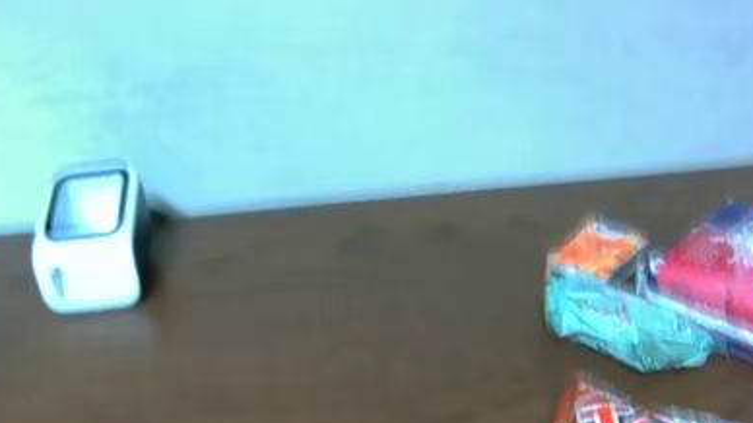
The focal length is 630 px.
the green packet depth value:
45 centimetres.
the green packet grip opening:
4 centimetres.
